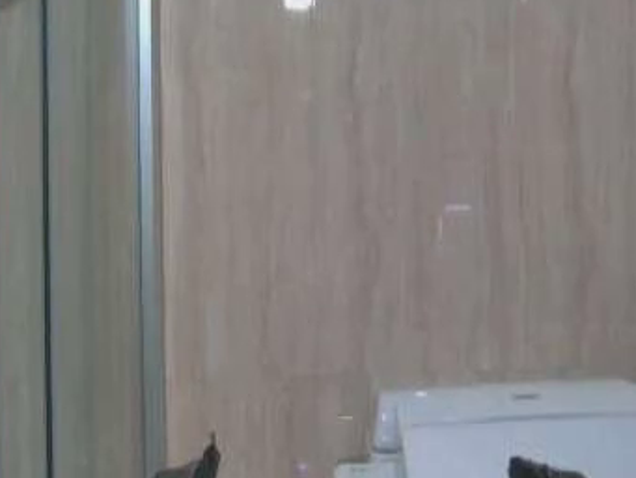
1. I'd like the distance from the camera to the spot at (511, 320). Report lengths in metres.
Close to 1.090 meters.
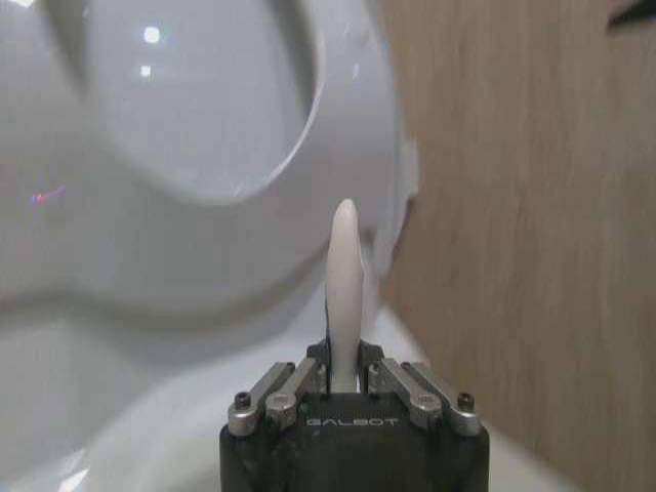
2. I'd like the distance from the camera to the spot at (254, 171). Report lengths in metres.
Close to 0.326 meters.
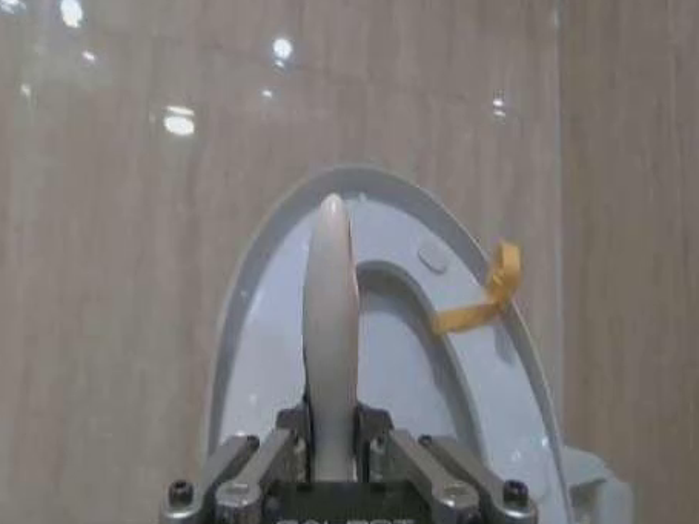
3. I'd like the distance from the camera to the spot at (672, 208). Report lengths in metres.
Close to 0.843 meters.
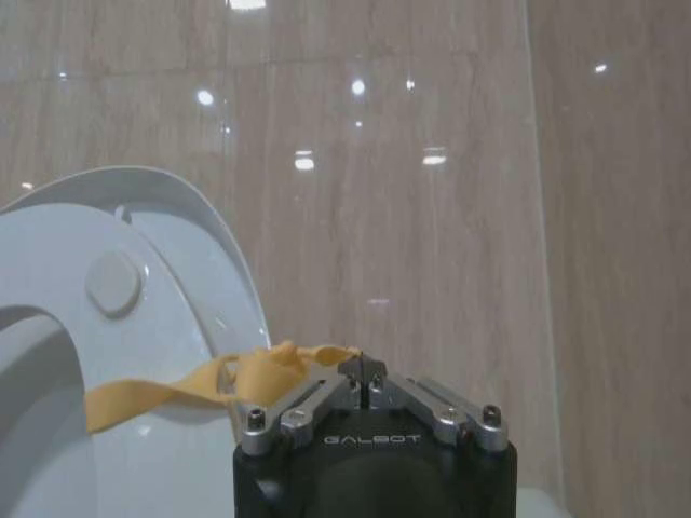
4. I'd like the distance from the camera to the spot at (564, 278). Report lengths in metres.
Close to 0.581 meters.
